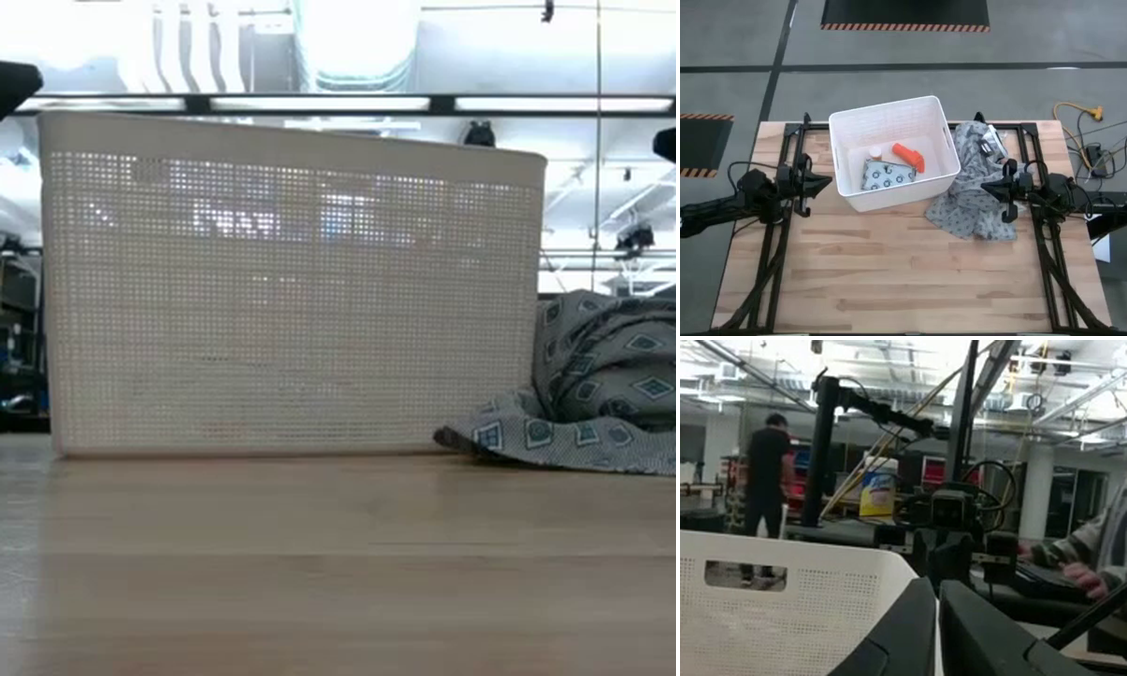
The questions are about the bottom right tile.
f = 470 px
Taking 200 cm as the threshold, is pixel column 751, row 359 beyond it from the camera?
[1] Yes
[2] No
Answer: 1
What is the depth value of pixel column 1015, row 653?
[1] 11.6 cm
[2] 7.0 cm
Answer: 2
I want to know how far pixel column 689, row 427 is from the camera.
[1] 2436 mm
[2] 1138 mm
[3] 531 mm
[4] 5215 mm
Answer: 4
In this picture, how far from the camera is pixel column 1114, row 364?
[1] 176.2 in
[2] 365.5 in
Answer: 1
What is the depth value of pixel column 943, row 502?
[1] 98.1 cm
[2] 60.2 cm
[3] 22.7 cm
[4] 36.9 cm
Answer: 2
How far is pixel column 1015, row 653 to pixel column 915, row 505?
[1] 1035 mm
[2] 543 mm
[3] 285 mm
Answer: 2
